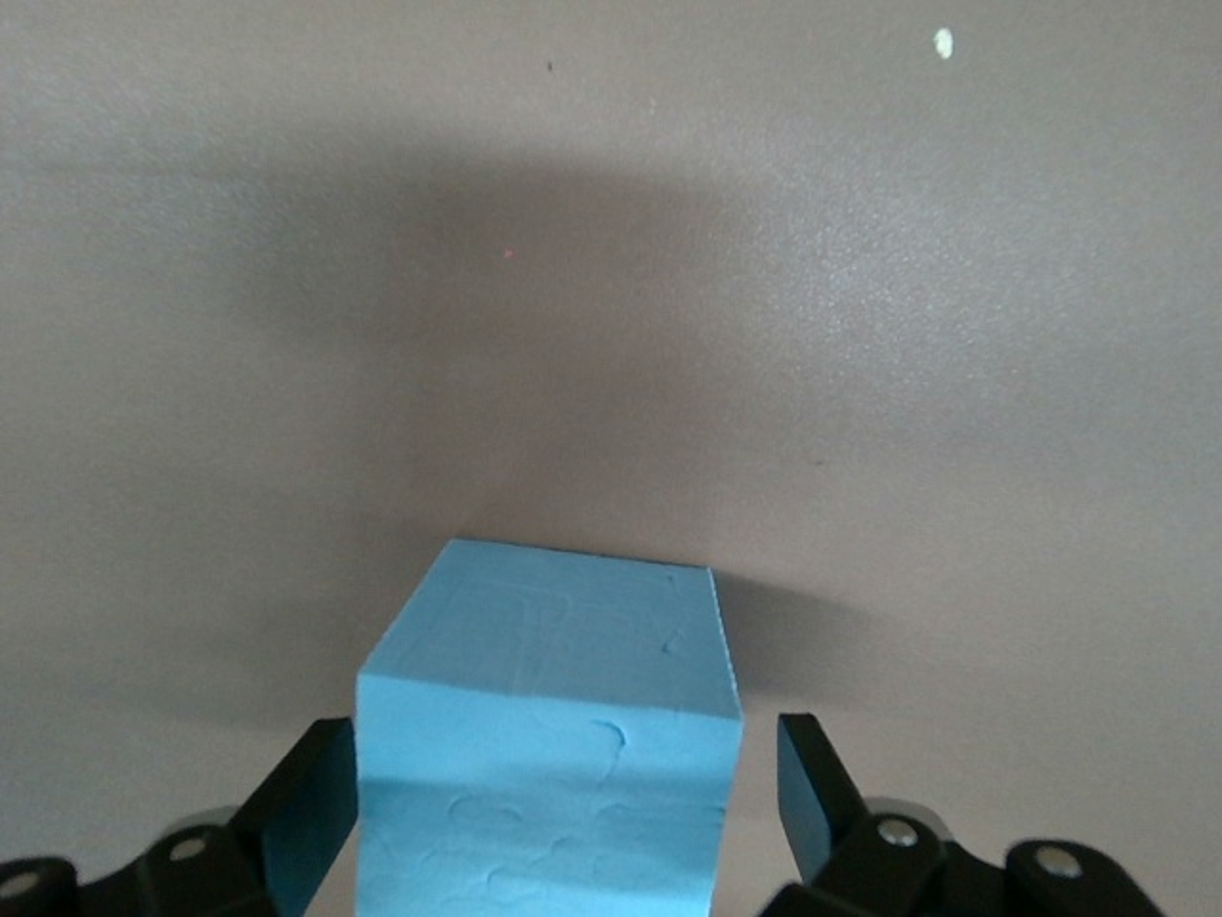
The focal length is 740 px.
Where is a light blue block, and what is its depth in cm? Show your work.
Position in the image: (548, 715)
Edges: (358, 728), (741, 728)
Size in the image = 741 - 358 = 383 px
Physical size ≈ 6.1 cm
Depth = focal length × physical size / size in the image = 740 × 6.1 / 383 = 11.8 cm
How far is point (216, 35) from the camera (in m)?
0.14
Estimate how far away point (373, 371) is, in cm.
15.8
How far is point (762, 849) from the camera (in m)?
0.19
